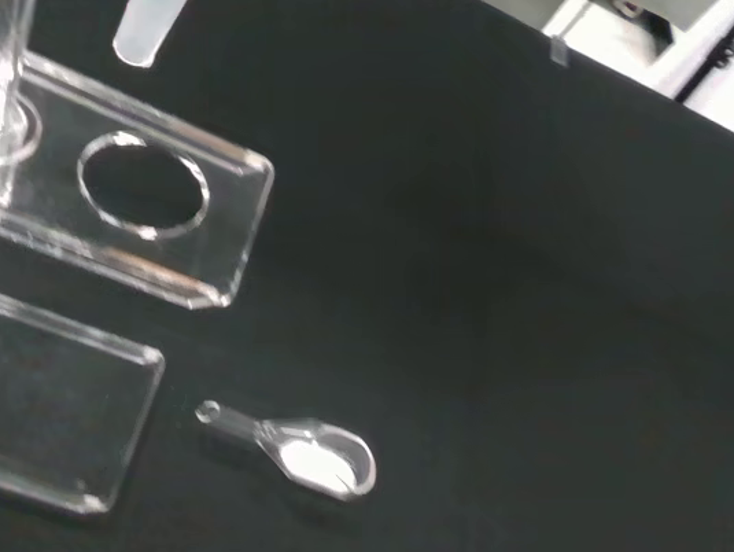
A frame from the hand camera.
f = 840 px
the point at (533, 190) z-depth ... 72.6 cm
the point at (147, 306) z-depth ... 49.5 cm
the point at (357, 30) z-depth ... 74.1 cm
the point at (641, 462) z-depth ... 60.4 cm
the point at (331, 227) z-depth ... 59.7 cm
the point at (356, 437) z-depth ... 50.1 cm
